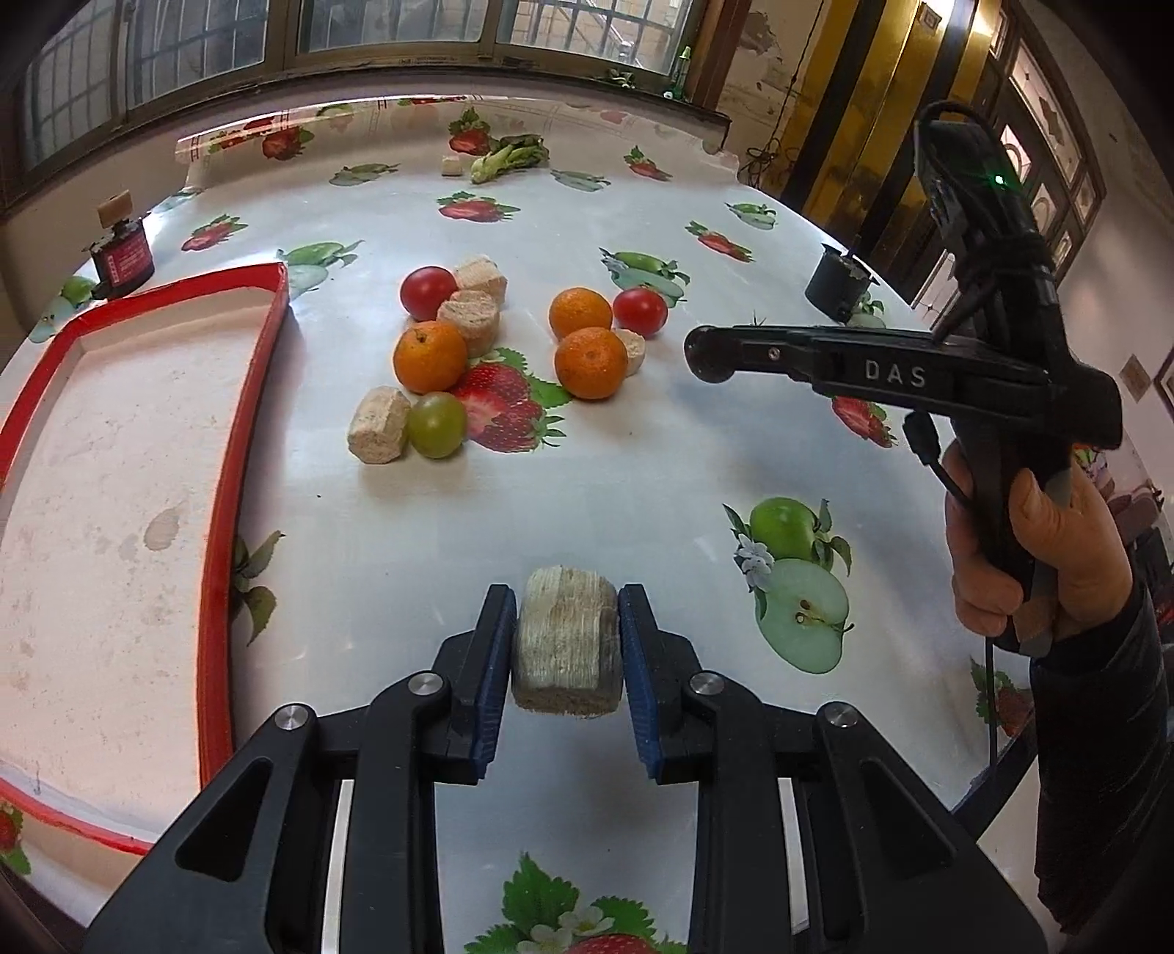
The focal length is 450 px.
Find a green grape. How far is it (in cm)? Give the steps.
Position in the image: (438, 415)
Edges: (436, 392), (436, 459)
Span in the image = 459 − 392 = 67 px
Real span ≈ 2.8 cm
Depth = focal length × real span / span in the image = 450 × 2.8 / 67 = 18.8 cm
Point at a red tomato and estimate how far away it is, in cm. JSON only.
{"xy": [425, 289], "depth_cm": 22.7}
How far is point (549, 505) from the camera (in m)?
0.187
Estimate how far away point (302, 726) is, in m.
0.061
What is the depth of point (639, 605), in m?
0.109
